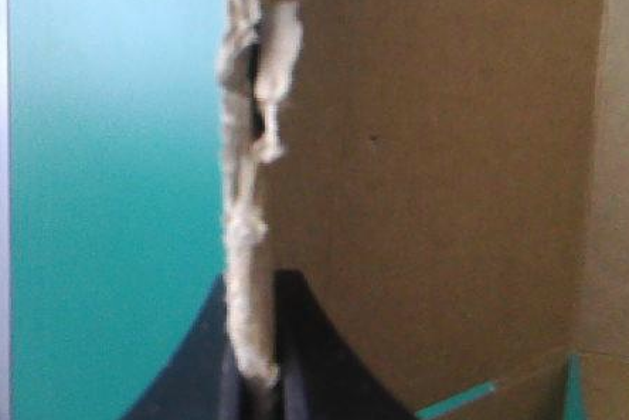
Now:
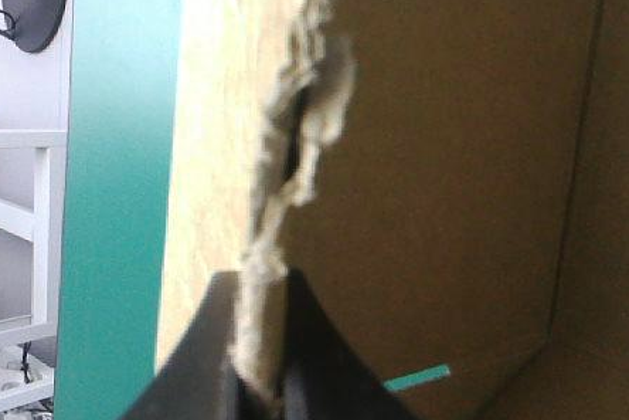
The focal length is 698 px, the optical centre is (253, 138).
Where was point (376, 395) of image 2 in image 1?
on the gripper
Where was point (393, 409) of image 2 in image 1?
on the gripper
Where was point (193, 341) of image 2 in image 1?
on the gripper
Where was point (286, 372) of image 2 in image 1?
on the gripper
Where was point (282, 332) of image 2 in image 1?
on the gripper
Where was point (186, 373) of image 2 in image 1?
on the gripper
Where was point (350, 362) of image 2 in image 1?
on the gripper
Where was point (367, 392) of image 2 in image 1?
on the gripper
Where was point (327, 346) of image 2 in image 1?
on the gripper
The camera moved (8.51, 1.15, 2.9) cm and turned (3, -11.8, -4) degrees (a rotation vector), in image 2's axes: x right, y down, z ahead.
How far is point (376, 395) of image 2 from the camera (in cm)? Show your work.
Match in image 1: it moves with the camera, so can't triangulate
Depth ~ 7.9 cm
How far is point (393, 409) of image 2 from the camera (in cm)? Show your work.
Match in image 1: it moves with the camera, so can't triangulate
Depth ~ 7.6 cm
